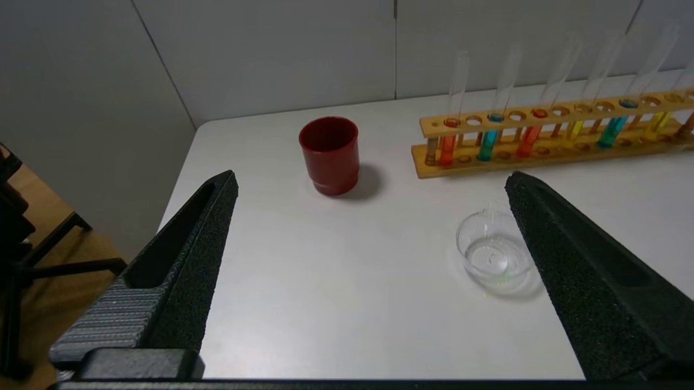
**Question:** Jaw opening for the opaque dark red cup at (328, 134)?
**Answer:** About 0.072 m.

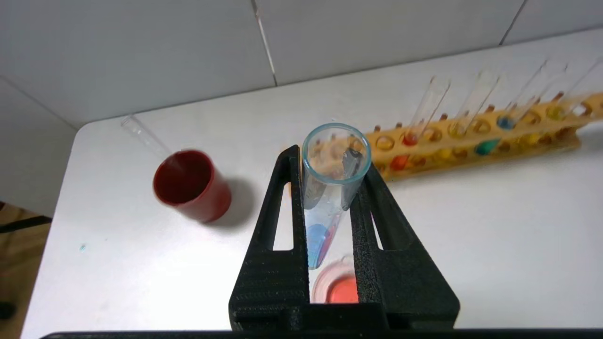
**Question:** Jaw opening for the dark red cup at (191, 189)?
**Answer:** About 0.079 m.

